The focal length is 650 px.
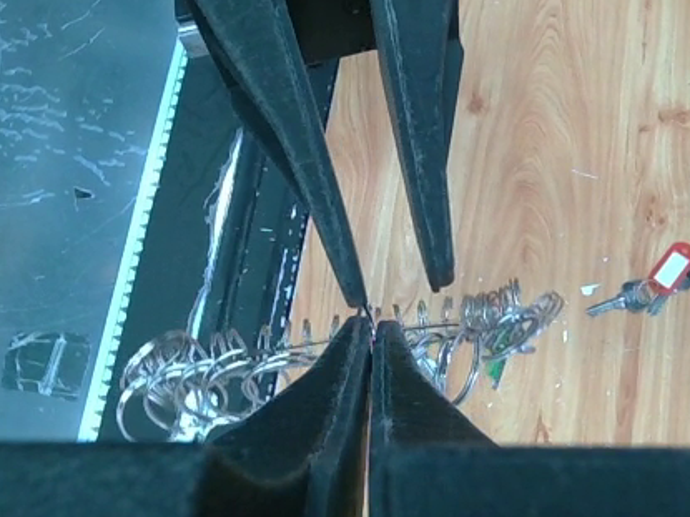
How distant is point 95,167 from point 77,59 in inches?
3.59

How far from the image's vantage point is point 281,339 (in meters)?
0.494

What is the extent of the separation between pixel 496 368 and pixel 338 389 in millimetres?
403

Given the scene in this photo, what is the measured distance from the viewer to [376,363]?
116 mm

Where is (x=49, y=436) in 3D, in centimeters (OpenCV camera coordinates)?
(-21.1, 12.8, 48.3)

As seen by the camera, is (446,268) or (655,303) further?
(655,303)

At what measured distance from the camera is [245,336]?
49.5 cm

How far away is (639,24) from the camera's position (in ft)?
1.745

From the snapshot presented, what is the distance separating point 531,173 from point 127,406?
35.6 cm

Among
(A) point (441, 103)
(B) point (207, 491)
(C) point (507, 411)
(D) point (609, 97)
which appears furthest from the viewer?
(D) point (609, 97)

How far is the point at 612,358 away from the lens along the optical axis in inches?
19.19

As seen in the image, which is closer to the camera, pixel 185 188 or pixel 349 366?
pixel 349 366

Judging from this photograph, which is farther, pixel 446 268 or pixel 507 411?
pixel 507 411

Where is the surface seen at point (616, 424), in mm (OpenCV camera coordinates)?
(208, 128, 480)

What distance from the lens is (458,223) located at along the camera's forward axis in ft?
1.659

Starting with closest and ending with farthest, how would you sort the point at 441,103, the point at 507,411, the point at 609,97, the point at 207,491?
the point at 207,491, the point at 441,103, the point at 507,411, the point at 609,97

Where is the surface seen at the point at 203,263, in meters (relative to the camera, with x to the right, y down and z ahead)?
(-0.106, 0.004, 0.501)

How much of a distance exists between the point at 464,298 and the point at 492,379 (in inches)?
2.59

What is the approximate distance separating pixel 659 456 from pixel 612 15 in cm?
58.7

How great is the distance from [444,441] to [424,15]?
0.286ft

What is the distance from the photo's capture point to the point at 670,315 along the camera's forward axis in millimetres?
492

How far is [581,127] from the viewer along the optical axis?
51.7cm

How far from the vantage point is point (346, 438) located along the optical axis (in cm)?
8.3
